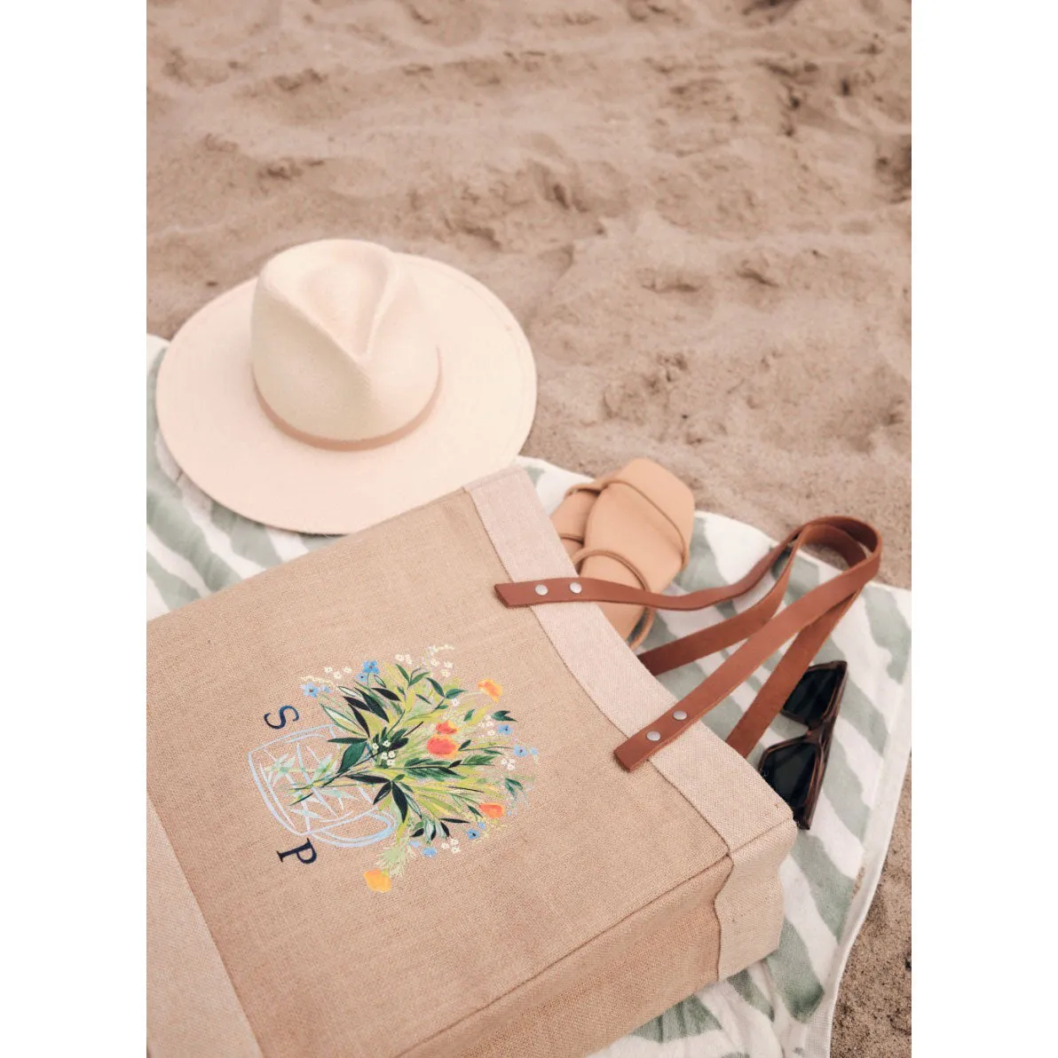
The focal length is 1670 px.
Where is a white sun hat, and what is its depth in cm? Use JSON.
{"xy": [345, 389], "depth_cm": 145.1}
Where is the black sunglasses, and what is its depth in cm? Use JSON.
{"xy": [809, 746], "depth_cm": 135.4}
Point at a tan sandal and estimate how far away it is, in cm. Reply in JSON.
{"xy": [629, 535], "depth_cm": 146.4}
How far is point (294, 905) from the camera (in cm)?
114.2
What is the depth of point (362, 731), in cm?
122.1
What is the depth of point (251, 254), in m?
1.75
